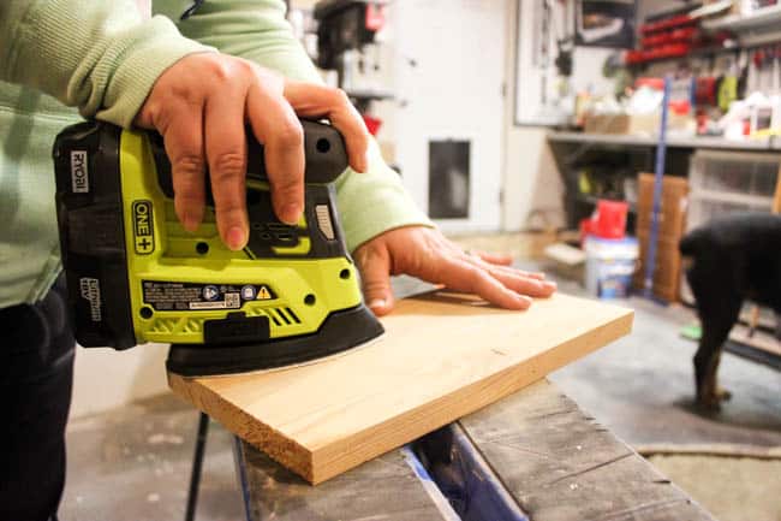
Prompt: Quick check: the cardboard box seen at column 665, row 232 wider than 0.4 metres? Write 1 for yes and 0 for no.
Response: 0

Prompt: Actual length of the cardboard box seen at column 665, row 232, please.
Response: approx. 0.55 metres

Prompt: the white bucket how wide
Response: approx. 0.27 metres

